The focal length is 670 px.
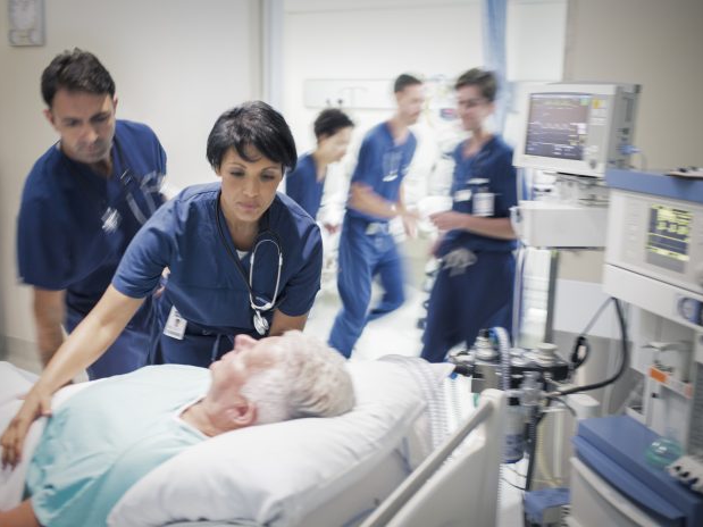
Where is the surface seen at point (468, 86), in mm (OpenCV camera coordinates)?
(427, -644, 2452)

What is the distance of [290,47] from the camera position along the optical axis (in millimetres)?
2705

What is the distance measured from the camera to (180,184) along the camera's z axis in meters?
1.97

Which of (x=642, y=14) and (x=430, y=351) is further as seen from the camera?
(x=430, y=351)

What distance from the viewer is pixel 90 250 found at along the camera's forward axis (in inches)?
70.2

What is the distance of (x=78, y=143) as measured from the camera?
5.55ft

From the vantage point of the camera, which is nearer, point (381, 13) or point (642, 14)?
point (642, 14)

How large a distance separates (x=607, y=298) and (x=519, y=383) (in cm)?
80

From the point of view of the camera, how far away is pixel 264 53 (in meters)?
2.45

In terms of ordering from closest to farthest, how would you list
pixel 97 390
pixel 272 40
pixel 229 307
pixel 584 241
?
pixel 97 390, pixel 229 307, pixel 584 241, pixel 272 40

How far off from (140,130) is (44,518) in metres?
1.06

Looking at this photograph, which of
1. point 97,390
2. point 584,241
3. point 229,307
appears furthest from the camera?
point 584,241

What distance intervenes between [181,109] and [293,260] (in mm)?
704

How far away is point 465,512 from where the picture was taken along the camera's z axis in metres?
1.18

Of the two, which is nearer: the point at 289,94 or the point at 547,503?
the point at 547,503

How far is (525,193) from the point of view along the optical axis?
2.50 metres

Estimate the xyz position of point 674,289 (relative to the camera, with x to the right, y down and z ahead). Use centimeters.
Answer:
(70, 6, 146)

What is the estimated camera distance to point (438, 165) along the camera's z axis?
276cm

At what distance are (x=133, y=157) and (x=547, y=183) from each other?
132 centimetres

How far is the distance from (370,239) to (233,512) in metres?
1.93

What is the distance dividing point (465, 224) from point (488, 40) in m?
0.68

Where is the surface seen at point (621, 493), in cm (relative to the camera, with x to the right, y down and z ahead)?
(60, 51, 150)

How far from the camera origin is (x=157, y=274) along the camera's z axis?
1544mm
